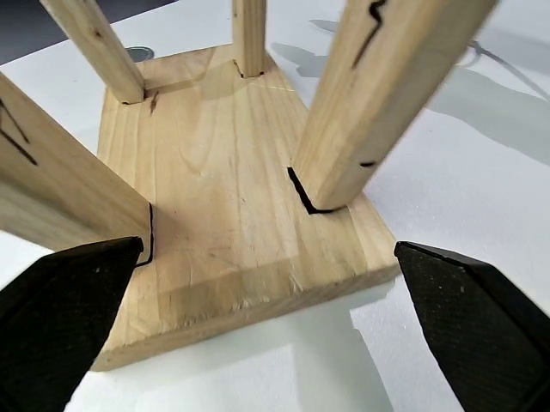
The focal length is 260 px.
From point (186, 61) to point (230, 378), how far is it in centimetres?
23.4

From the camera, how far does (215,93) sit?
0.195 metres

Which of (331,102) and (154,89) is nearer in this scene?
(331,102)

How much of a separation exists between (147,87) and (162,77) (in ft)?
0.051

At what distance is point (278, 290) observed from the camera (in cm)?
11.4

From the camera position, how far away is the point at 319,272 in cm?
11.8

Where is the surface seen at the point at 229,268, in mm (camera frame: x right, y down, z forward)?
(-21, 20, 120)

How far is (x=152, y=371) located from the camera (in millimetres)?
115

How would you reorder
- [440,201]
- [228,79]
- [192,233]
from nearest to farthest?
[192,233] → [440,201] → [228,79]

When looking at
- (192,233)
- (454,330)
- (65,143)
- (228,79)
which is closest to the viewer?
(454,330)

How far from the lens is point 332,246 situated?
0.124 m

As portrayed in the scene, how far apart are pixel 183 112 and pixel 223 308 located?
0.144 meters

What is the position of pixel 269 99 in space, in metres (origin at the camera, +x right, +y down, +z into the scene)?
(-0.004, -0.092, 0.190)

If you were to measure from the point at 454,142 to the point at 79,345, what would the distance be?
23.9 cm

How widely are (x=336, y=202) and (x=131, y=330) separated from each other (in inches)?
4.18

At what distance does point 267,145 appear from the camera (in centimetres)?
16.4

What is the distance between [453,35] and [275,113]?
0.424 feet

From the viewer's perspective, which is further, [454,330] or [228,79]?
[228,79]

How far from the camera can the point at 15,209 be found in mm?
74

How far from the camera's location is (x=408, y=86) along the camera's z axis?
0.075 metres

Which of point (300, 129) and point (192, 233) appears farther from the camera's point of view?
point (300, 129)

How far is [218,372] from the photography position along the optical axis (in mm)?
113

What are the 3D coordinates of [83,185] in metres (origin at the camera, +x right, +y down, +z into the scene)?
(-0.069, -0.014, 0.094)
